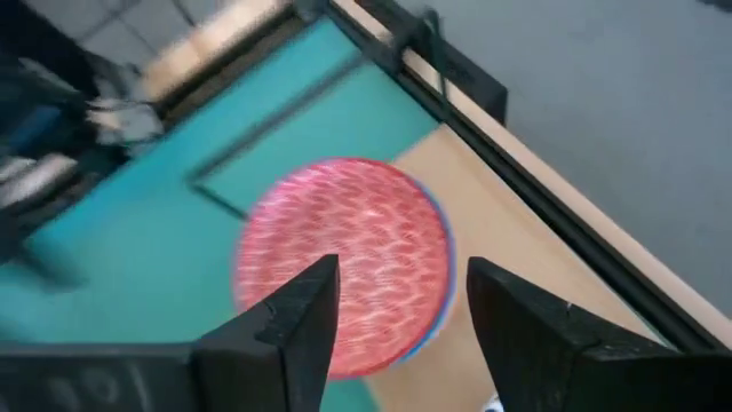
- Work out how far pixel (x=157, y=248) is from pixel (x=94, y=324). Report lengths in centimetres.
- 10.9 centimetres
- Need to know the nearer one: pixel (x=637, y=196) or pixel (x=420, y=142).
- Pixel (x=420, y=142)
- In the actual world, pixel (x=31, y=125) is how far from pixel (x=637, y=196), in centimetres?
- 132.0 centimetres
- How do pixel (x=678, y=192) and pixel (x=157, y=248) compare, which is closer to the camera?
- Pixel (x=157, y=248)
- How far is pixel (x=652, y=52) from me, looking through this camera, in centimetres?
- 120.0 centimetres
- Could you estimate how far pixel (x=31, y=125) is from the camera, in centimetres?
- 41.7 centimetres
